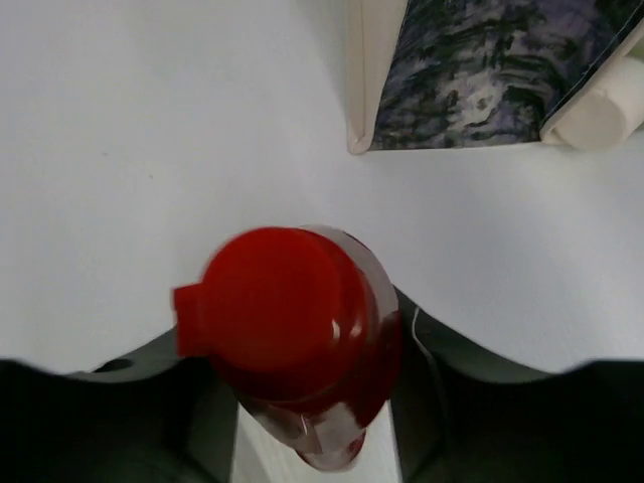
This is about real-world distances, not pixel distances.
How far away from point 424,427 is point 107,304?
9.61 inches

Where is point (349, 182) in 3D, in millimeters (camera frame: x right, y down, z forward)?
(19, -44, 279)

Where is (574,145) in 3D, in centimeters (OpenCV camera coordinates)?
(16.9, -6.7, 26.2)

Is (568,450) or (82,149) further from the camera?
(82,149)

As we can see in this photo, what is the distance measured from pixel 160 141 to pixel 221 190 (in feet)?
0.220

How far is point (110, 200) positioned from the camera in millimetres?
288

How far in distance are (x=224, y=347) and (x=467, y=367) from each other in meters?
0.046

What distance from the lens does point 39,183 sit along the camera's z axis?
0.974 feet

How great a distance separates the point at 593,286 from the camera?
0.248 m

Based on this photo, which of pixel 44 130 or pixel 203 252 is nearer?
pixel 203 252

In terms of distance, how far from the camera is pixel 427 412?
8.9cm

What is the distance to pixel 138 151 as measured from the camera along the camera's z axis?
0.298 m

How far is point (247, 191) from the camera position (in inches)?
11.12

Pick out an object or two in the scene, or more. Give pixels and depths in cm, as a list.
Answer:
- red bottle (292, 322): 7.3 cm

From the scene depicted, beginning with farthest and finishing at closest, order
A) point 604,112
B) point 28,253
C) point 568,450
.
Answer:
point 28,253, point 604,112, point 568,450

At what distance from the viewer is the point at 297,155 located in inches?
11.33

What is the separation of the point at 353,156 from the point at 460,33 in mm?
101

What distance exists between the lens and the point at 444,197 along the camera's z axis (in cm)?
27.1
